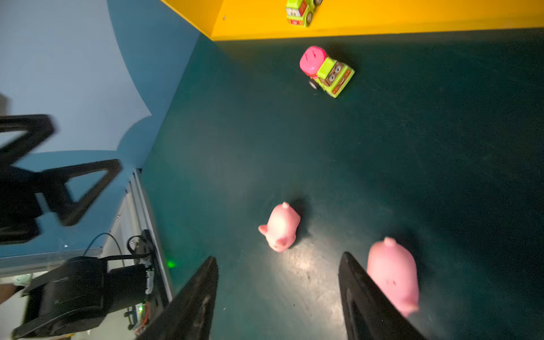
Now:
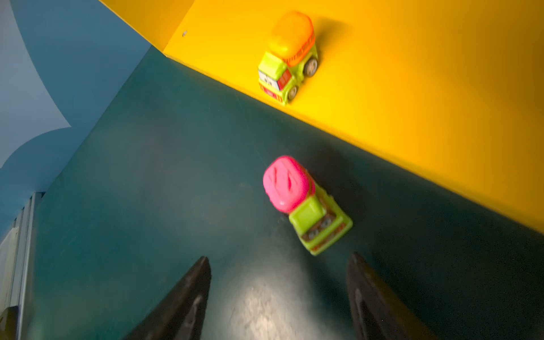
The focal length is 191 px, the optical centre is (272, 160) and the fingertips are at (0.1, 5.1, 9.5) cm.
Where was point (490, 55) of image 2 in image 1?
out of view
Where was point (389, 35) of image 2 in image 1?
out of view
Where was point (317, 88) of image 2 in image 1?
[326, 9]
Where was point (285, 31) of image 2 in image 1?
out of view
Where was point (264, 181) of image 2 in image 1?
[300, 64]
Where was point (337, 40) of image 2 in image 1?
out of view
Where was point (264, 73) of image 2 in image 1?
[290, 8]
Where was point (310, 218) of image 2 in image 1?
[328, 67]
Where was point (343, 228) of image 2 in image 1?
[349, 74]
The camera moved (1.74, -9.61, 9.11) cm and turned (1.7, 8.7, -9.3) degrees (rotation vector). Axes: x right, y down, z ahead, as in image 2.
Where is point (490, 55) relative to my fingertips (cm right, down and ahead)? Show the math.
In image 1: out of view, so can't triangulate
Depth ≈ 9.9 cm
Right of the camera ≈ 11.4 cm
Down from the camera ≈ -5.1 cm
From the fingertips = (right, down, depth) - fingertips = (11.4, -5.1, 9.9) - (0.1, 5.1, 9.5) = (11.3, -10.2, 0.4) cm
Would closing now pinch that exact spot? no
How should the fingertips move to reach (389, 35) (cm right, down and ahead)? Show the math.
In image 1: out of view, so can't triangulate
Depth ≈ 12.8 cm
Right of the camera ≈ 7.9 cm
Down from the camera ≈ -7.8 cm
From the fingertips = (right, down, depth) - fingertips = (7.9, -7.8, 12.8) - (0.1, 5.1, 9.5) = (7.8, -12.9, 3.3) cm
Would closing now pinch that exact spot? no
